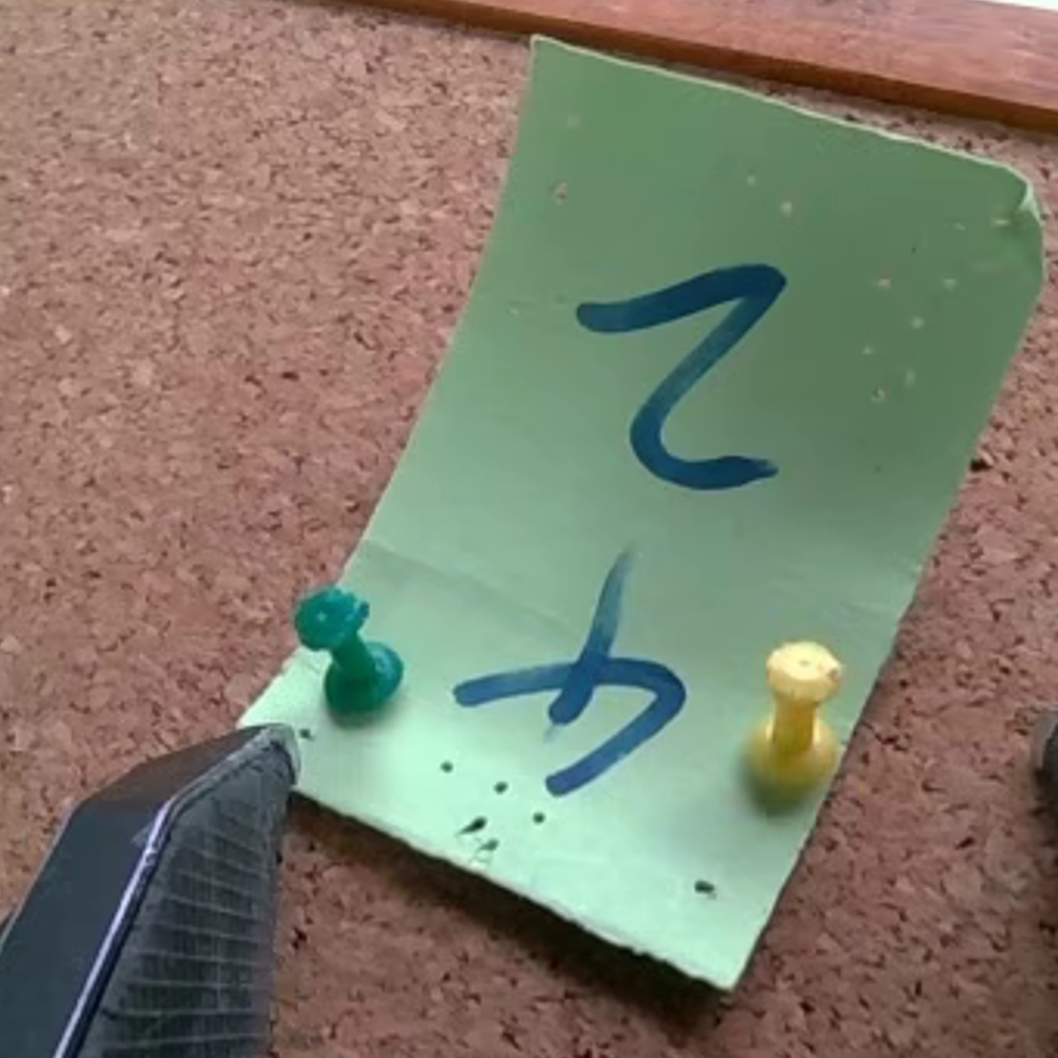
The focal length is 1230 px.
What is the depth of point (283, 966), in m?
0.107
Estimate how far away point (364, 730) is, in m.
0.117
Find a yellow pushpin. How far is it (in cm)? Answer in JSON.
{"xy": [789, 749], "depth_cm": 10.7}
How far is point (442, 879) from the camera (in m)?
0.109
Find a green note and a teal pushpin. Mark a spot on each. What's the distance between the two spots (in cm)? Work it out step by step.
Green note: pixel (687, 460), depth ≈ 12.0 cm
Teal pushpin: pixel (364, 671), depth ≈ 11.4 cm
Gap in the image plane ≈ 3.7 cm
Depth gap = 12.0 - 11.4 = 0.6 cm
Total distance = √(gap in the image plane² + depth gap²) = √(3.7² + 0.6²) = 3.7 cm
